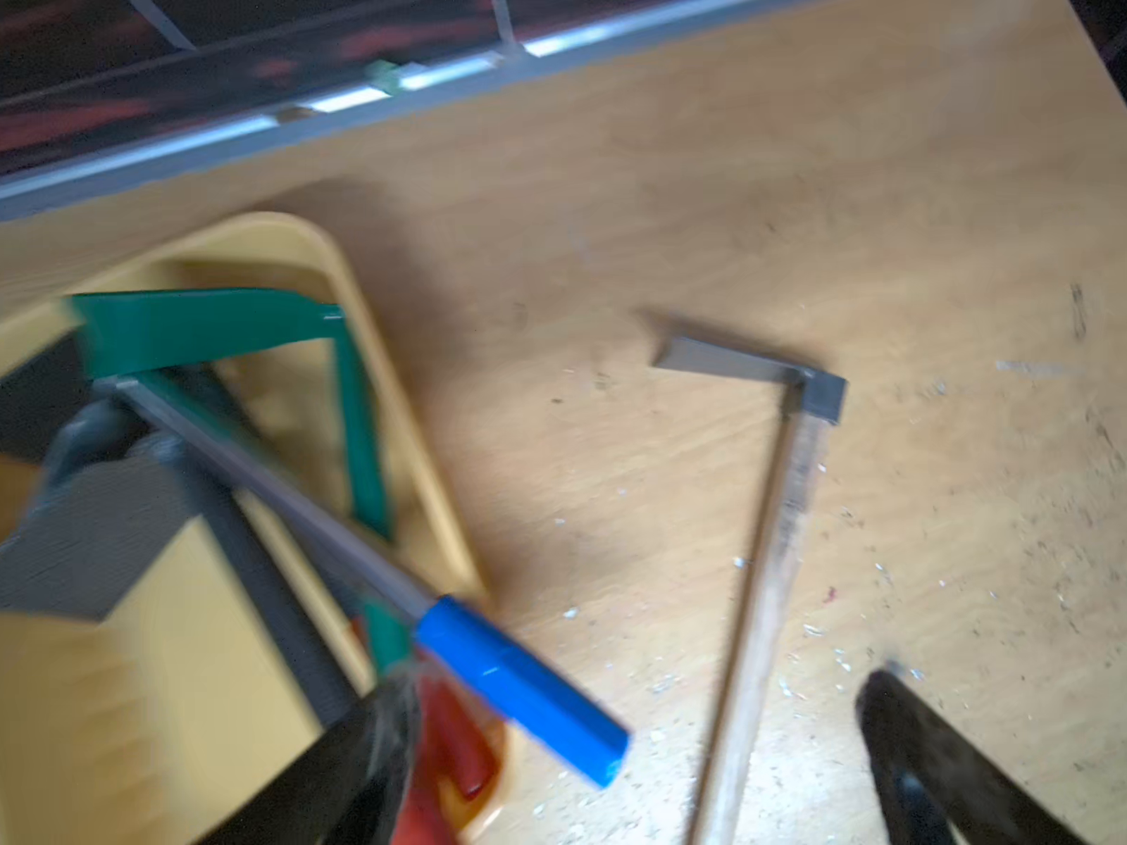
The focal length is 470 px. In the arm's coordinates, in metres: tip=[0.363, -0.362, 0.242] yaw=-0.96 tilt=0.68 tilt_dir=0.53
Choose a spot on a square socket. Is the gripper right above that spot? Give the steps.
Square socket: pixel (825, 399)
Going straight down, the gripper lands at: (607, 583)
Gap right in the image ≈ 0.144 m
Gap up in the image ≈ 0.112 m
Image right, in the arm's axes = (cos(yaw), sin(yaw)) = (cos(-0.96), sin(-0.96)) = (0.574, -0.819)
Image up, in the arm's axes = (-sin(yaw), cos(yaw)) = (0.819, 0.574)
Move = gap right × image right + gap up × image up = 0.144 × (0.574, -0.819) + 0.112 × (0.819, 0.574) = (0.174, -0.054) m
Goal = tip + move = (0.363, -0.362) + (0.174, -0.054) = (0.537, -0.416) m
Distance to move = √(0.174² + (-0.054)²) = 0.182 m
Lined up (within 0.02 m)? 0.182 ≥ 0.02, so no
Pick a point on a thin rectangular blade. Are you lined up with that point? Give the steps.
Thin rectangular blade: pixel (727, 364)
Going straight down, the gripper lands at: (607, 583)
Gap right in the image ≈ 0.084 m
Gap up in the image ≈ 0.140 m
Image right, in the arm's axes = (cos(yaw), sin(yaw)) = (cos(-0.96), sin(-0.96)) = (0.574, -0.819)
Image up, in the arm's axes = (-sin(yaw), cos(yaw)) = (0.819, 0.574)
Move = gap right × image right + gap up × image up = 0.084 × (0.574, -0.819) + 0.140 × (0.819, 0.574) = (0.163, 0.012) m
Goal = tip + move = (0.363, -0.362) + (0.163, 0.012) = (0.526, -0.350) m
Distance to move = √(0.163² + 0.012²) = 0.163 m
Lined up (within 0.02 m)? 0.163 ≥ 0.02, so no
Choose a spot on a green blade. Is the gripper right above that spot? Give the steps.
Green blade: pixel (191, 329)
Going straight down, the gripper lands at: (607, 583)
Gap right in the image ≈ -0.243 m
Gap up in the image ≈ 0.141 m
Image right, in the arm's axes = (cos(yaw), sin(yaw)) = (cos(-0.96), sin(-0.96)) = (0.574, -0.819)
Image up, in the arm's axes = (-sin(yaw), cos(yaw)) = (0.819, 0.574)
Move = gap right × image right + gap up × image up = -0.243 × (0.574, -0.819) + 0.141 × (0.819, 0.574) = (-0.024, 0.280) m
Goal = tip + move = (0.363, -0.362) + (-0.024, 0.280) = (0.339, -0.082) m
Distance to move = √((-0.024)² + 0.280²) = 0.281 m
Lined up (within 0.02 m)? 0.281 ≥ 0.02, so no
